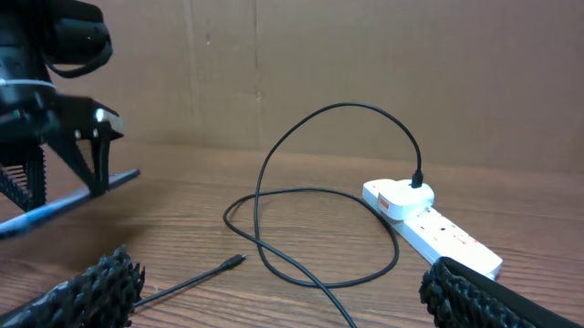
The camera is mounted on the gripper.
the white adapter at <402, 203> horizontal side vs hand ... right
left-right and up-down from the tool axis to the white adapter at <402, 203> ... 14.0cm right, then 12.8cm down
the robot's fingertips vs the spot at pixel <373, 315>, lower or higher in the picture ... higher
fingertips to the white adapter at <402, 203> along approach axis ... 24.4cm
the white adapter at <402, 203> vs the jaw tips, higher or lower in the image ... higher
